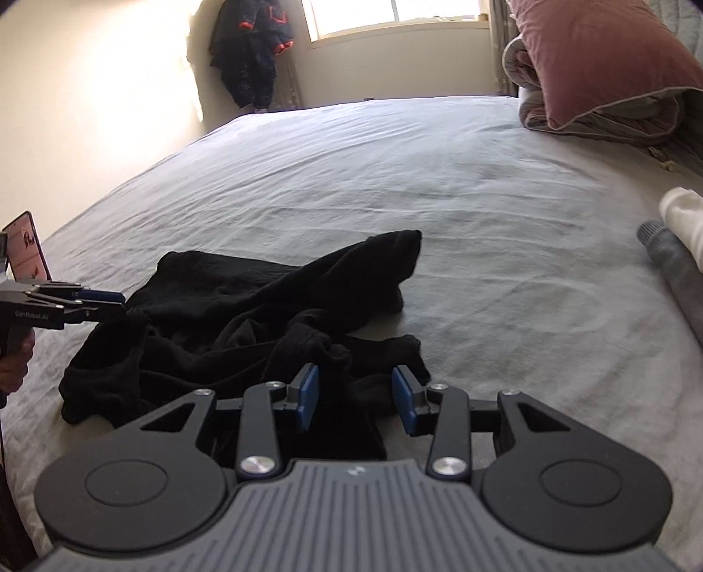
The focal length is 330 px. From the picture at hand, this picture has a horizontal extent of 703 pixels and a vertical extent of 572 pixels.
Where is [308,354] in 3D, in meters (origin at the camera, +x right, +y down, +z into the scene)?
(-0.023, 0.031, 0.159)

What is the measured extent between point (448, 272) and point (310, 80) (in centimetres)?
264.2

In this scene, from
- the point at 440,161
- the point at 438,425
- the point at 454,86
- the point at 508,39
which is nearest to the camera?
the point at 438,425

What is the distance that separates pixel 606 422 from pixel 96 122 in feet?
7.482

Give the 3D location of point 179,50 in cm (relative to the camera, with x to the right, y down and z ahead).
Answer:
(-127.4, -176.0, 163.4)

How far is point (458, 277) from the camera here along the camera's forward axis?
0.283 meters

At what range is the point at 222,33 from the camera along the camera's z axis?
170.9 cm

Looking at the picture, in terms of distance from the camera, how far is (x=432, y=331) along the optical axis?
0.790ft

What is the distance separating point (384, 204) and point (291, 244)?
0.445 feet

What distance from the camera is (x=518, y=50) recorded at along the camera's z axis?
57.9 centimetres

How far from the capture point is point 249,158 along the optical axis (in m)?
0.794

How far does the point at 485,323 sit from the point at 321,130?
0.877 metres

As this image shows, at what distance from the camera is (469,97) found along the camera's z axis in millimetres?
1131

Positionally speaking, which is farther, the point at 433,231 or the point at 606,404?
the point at 433,231

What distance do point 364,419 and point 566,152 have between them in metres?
0.630

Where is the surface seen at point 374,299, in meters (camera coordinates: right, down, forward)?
(0.015, 0.005, 0.246)

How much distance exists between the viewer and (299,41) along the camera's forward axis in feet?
6.653

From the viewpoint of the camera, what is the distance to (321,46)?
2034 millimetres

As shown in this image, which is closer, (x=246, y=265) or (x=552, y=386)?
(x=552, y=386)

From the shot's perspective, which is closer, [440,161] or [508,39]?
[440,161]

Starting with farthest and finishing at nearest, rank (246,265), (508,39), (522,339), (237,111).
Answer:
(237,111)
(508,39)
(246,265)
(522,339)

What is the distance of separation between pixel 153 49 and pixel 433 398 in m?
2.567

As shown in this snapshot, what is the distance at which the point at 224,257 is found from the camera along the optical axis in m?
0.365
